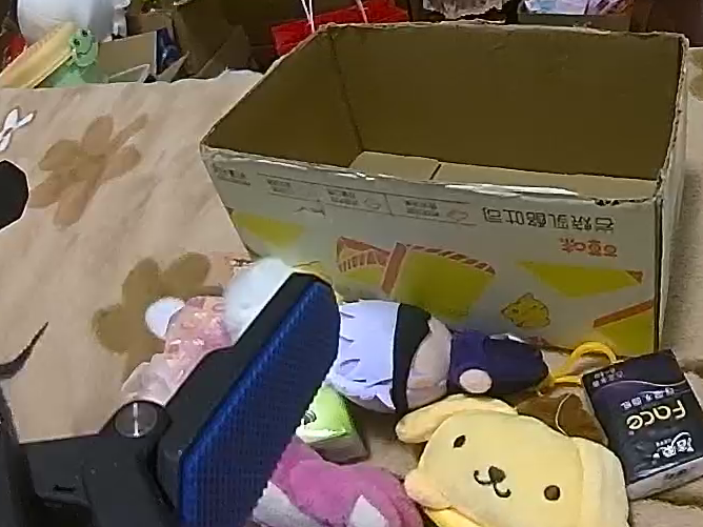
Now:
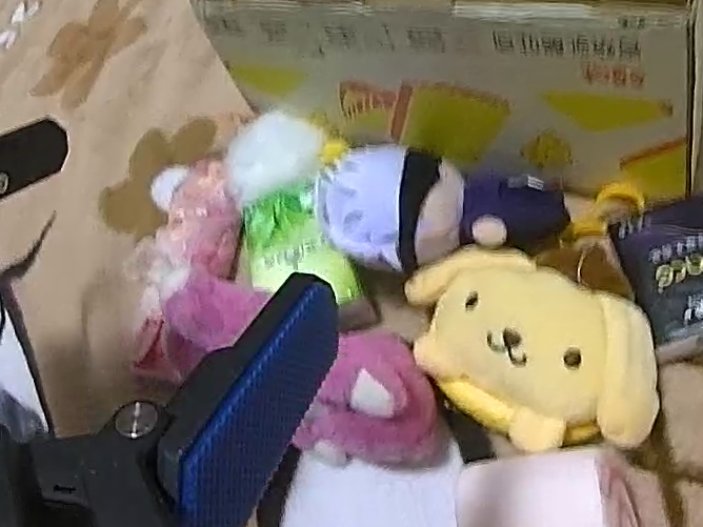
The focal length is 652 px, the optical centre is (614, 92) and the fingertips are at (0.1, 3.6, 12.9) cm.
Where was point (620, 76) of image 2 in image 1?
[595, 247]
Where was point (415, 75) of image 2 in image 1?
[409, 238]
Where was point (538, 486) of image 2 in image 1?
out of view
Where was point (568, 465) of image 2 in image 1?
out of view
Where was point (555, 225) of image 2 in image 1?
[534, 378]
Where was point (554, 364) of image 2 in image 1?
[535, 497]
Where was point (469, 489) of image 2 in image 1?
out of view
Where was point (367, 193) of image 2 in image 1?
[363, 341]
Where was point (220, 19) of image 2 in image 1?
[228, 170]
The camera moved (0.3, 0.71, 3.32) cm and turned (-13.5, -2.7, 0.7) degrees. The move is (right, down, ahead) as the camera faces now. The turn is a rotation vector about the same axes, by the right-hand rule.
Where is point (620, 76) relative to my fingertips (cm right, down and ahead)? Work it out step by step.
Match in image 1: (595, 247)
Lens distortion: too large to triangulate
Estimated depth ≈ 24.9 cm
Right of the camera = (x − centre x) × depth ÷ focal length = (620 − 614) × 24.9 ÷ 652 = 0.2 cm
Down from the camera = (y − centre y) × depth ÷ focal length = (76 − 92) × 24.9 ÷ 652 = -0.6 cm
Offset = (right, down, depth) − fingertips = (0.2, -0.6, 24.9) − (0.1, 3.6, 12.9) = (0.1, -4.2, 12.0) cm
If I closed now, would that point be between the fingertips? no
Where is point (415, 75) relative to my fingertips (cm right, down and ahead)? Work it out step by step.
Match in image 1: (409, 238)
Lens distortion: too large to triangulate
Estimated depth ≈ 26.8 cm
Right of the camera ≈ -8.5 cm
Down from the camera ≈ -0.8 cm
Offset = (right, down, depth) − fingertips = (-8.5, -0.8, 26.8) − (0.1, 3.6, 12.9) = (-8.6, -4.4, 13.9) cm
If I closed now, would that point be between the fingertips? no
